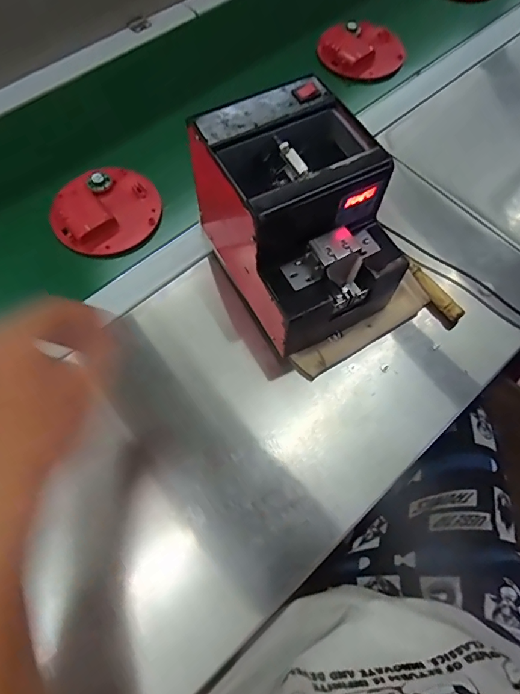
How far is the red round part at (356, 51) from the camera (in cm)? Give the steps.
Opposite edges: (316, 51), (406, 51)
Real size: about 12.6 cm
Size in pixels = 406 - 316 = 90 px
Focal length: about 450 px
Depth = focal length * real size / size in pixels = 450 * 12.6 / 90 = 63.0 cm
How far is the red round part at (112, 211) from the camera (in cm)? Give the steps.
Opposite edges: (49, 211), (162, 211)
Real size: about 12.8 cm
Size in pixels = 162 - 49 = 113 px
Depth = focal length * real size / size in pixels = 450 * 12.8 / 113 = 51.0 cm
